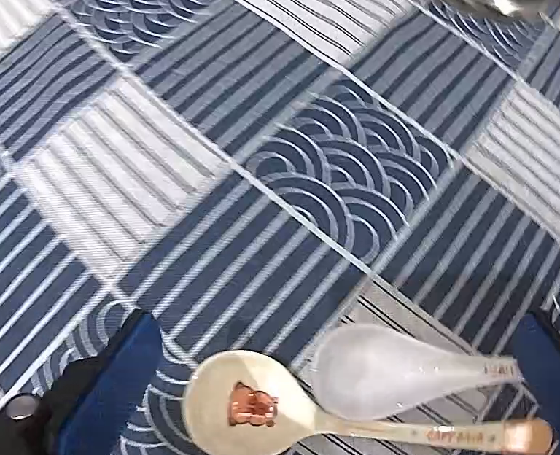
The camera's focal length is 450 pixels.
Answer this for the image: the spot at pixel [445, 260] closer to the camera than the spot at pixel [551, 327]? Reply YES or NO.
NO

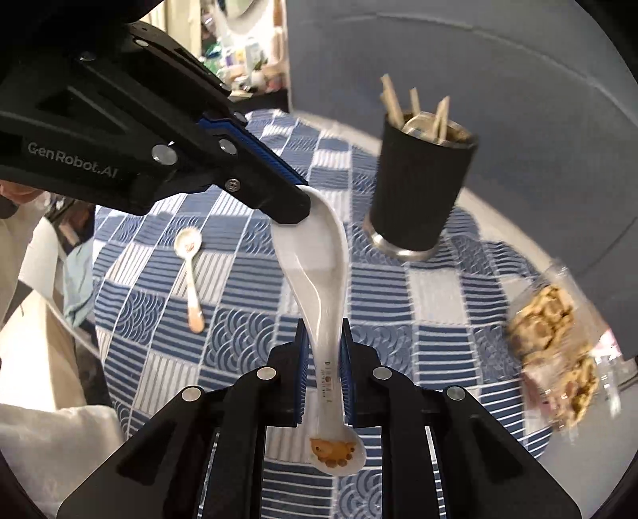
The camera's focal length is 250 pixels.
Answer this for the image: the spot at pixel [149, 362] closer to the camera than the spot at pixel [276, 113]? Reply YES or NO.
YES

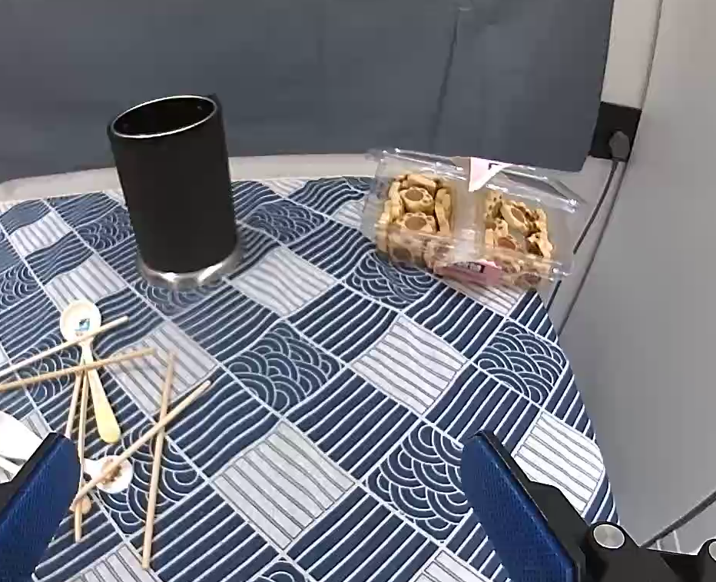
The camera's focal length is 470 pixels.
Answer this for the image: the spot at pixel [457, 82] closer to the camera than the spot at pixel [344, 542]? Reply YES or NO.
NO

